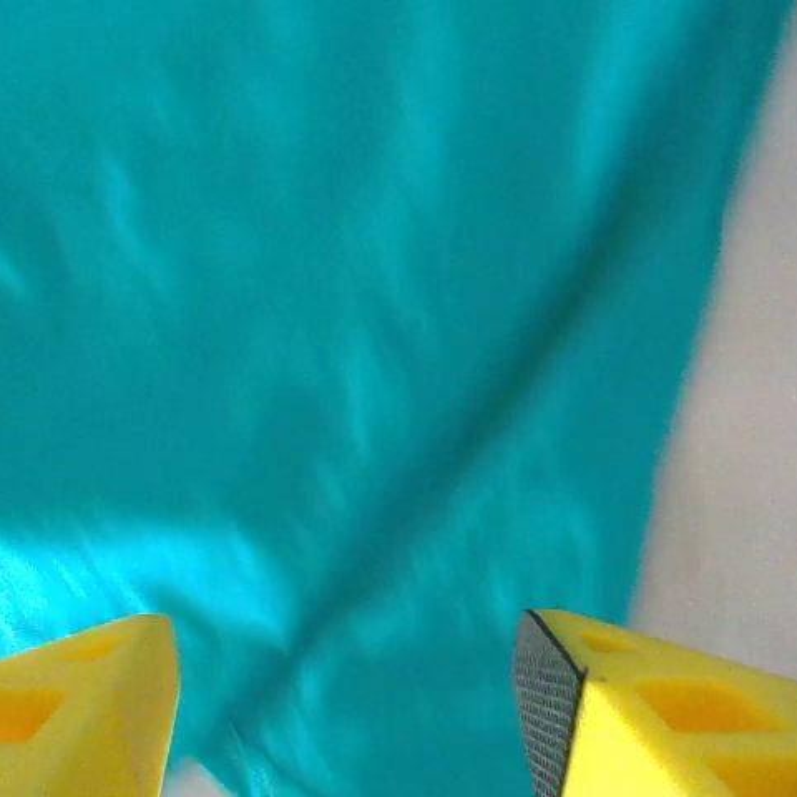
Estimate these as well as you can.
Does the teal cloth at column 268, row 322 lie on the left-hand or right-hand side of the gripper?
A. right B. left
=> B
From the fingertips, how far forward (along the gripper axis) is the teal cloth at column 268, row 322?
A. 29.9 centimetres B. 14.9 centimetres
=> B
